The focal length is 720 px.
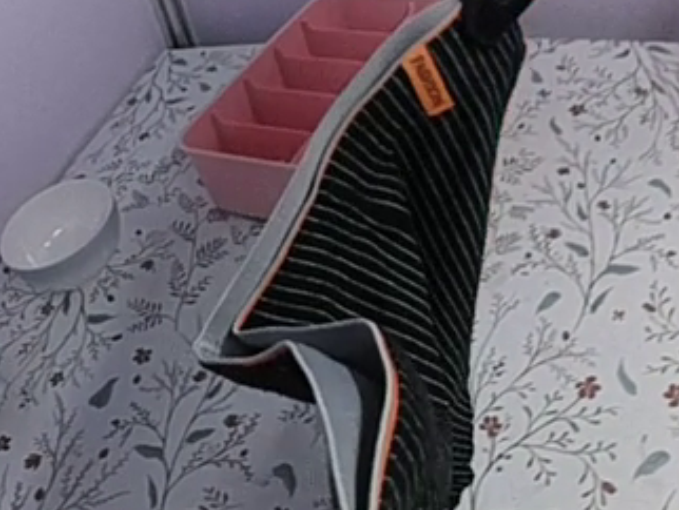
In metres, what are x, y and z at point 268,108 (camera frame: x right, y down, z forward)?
(-0.073, -0.149, 0.721)

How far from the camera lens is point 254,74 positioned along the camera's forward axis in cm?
71.6

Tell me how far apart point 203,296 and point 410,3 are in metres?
0.389

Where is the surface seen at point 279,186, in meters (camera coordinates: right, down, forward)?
(-0.051, -0.058, 0.608)

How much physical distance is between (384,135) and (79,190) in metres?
0.497

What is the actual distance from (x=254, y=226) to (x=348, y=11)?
29.0 cm

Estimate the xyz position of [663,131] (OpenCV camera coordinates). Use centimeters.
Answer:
(31.4, -11.9, 64.3)

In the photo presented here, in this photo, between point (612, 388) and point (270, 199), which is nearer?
point (612, 388)

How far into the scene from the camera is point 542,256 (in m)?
0.566

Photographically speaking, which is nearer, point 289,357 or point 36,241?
point 289,357

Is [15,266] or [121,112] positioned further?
[121,112]

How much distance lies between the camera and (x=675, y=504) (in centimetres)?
40.0

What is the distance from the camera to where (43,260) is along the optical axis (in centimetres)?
59.7

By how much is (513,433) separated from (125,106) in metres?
0.642

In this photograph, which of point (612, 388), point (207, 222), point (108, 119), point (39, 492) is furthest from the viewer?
point (108, 119)

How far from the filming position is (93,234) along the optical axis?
0.594 metres

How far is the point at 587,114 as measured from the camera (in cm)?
68.3

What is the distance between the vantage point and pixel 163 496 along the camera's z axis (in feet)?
1.580

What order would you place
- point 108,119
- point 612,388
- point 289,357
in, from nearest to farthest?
point 289,357
point 612,388
point 108,119

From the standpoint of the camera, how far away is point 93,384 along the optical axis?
1.857ft

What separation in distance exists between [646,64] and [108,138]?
24.76 inches

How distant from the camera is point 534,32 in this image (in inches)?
33.92

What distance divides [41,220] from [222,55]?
38.2 cm
